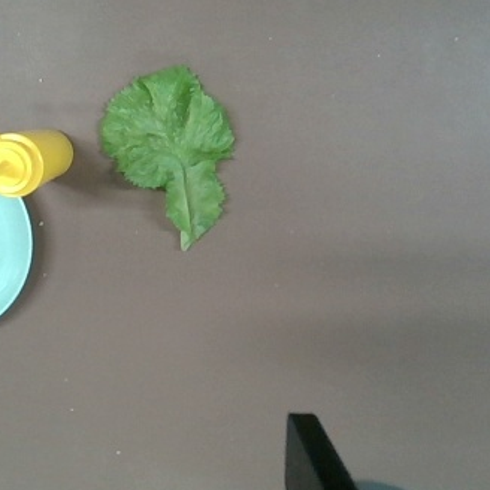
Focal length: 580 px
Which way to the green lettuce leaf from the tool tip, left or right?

Going by the photo, right.

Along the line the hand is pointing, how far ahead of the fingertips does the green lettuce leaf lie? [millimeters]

393 millimeters more.

